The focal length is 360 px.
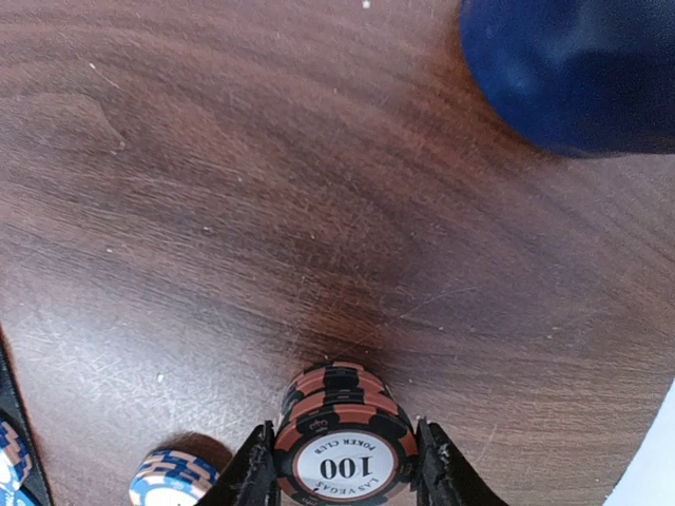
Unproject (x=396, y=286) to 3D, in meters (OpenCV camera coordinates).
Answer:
(0.017, 0.012, 0.114)

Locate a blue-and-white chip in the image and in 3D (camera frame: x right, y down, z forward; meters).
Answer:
[170, 482], at (-0.062, 0.084, 0.100)

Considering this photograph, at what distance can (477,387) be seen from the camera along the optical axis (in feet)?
0.40

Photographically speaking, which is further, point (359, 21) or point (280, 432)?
point (359, 21)

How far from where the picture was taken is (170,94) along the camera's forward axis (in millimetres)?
103

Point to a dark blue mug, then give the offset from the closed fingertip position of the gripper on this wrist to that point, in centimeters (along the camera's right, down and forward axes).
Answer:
(570, 63), offset (4.8, -9.6, -3.2)

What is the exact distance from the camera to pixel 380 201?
4.38 inches

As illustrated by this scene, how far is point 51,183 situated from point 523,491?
0.801 feet

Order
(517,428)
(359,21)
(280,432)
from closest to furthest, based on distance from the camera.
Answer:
(280,432) < (359,21) < (517,428)

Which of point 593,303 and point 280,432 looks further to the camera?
point 593,303

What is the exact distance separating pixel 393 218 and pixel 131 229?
8.8cm

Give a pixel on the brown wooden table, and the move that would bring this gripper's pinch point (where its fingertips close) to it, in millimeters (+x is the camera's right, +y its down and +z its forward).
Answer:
(212,211), offset (-43, -67, 16)

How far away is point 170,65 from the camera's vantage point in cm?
10.2

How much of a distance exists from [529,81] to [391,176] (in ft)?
0.17

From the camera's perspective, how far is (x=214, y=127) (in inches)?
4.15

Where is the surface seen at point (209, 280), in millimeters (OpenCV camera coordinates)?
(-43, 10, 111)

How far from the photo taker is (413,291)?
11.5cm

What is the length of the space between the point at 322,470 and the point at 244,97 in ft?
0.37

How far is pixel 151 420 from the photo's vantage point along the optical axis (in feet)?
0.38

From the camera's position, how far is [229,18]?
0.332 feet
